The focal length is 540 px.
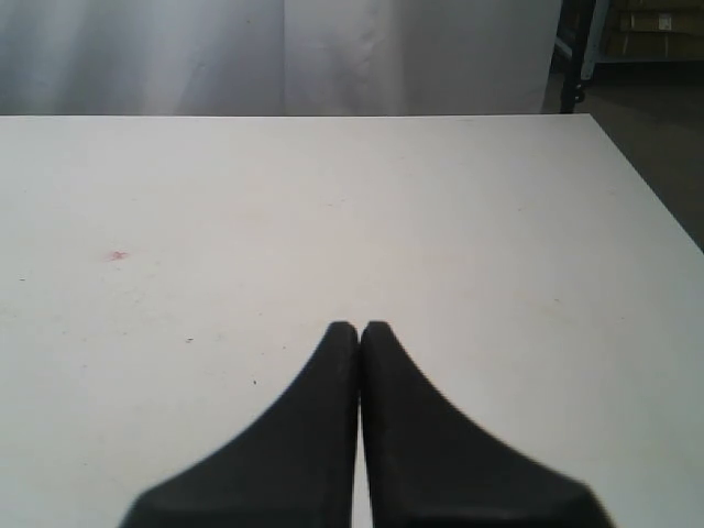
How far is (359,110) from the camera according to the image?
0.833 meters

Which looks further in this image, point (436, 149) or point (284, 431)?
point (436, 149)

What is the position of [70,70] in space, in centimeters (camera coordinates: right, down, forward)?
(-42.5, -25.9, 83.1)

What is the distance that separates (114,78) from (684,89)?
2947mm

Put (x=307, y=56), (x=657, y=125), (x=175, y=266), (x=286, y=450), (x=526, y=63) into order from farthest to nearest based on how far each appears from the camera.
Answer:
(x=657, y=125), (x=526, y=63), (x=307, y=56), (x=175, y=266), (x=286, y=450)

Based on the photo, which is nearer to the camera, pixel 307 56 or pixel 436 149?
pixel 436 149

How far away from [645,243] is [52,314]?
0.462 metres

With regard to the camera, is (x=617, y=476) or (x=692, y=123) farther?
(x=692, y=123)

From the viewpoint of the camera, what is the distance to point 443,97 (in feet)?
2.856

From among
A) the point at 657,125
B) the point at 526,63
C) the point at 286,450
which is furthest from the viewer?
the point at 657,125

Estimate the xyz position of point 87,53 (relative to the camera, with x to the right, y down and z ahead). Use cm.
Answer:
(-39.3, -28.1, 81.8)

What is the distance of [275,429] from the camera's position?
0.074 m

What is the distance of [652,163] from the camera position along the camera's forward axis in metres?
2.198

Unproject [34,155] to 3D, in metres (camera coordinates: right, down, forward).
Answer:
(-0.342, -0.093, 0.593)

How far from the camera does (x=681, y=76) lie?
300.7 cm

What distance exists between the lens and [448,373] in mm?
341

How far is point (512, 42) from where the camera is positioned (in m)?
0.860

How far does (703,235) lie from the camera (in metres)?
1.788

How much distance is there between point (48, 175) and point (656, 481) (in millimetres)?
571

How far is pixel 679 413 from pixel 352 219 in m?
0.279

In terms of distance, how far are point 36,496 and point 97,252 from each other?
214 millimetres

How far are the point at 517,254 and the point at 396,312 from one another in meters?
0.123

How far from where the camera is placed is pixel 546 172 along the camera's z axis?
1.810 feet
